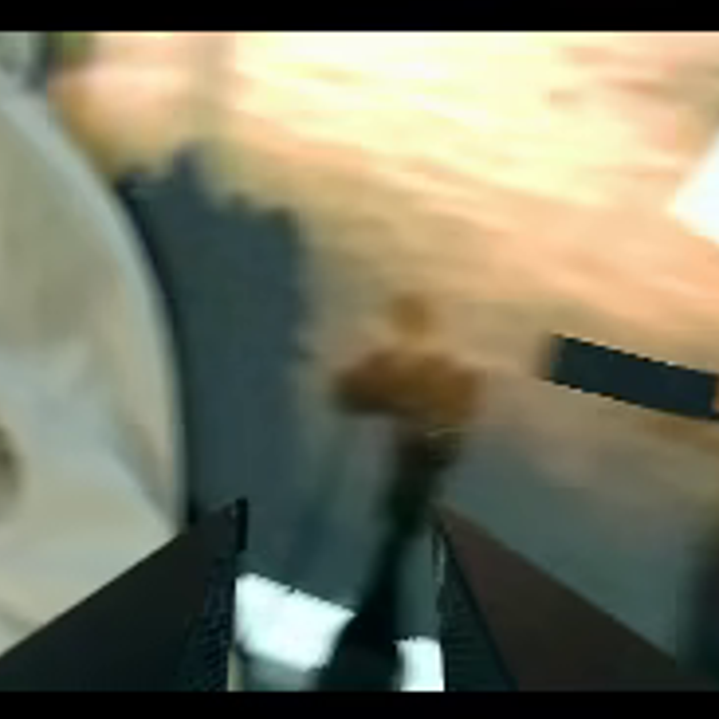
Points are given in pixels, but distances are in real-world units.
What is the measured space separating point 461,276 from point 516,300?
0.099 feet

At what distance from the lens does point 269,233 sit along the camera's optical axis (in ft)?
1.534

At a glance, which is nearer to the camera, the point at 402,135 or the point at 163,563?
the point at 163,563

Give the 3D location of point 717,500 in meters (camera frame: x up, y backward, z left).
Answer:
(-0.071, -0.462, -0.179)

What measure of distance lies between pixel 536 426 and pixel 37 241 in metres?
0.275

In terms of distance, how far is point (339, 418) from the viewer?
47.0 centimetres

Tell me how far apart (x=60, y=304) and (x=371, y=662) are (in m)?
0.252

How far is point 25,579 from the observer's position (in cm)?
46.7

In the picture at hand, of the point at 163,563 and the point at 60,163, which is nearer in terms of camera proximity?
the point at 163,563

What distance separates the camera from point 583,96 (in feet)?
1.516

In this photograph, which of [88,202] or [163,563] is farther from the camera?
[88,202]

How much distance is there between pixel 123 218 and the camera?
0.468m

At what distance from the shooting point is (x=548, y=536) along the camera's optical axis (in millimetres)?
464

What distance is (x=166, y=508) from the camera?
0.469 meters

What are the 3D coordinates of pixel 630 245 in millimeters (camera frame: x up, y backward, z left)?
(57, -466, -136)

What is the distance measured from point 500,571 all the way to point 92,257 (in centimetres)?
37.8

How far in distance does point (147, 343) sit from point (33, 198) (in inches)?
3.73

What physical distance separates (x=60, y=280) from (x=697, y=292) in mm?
324

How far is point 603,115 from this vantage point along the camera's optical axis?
1.525 feet

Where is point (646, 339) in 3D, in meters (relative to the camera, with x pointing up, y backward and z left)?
(0.010, -0.465, -0.144)

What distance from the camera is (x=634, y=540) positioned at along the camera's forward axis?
1.507 ft
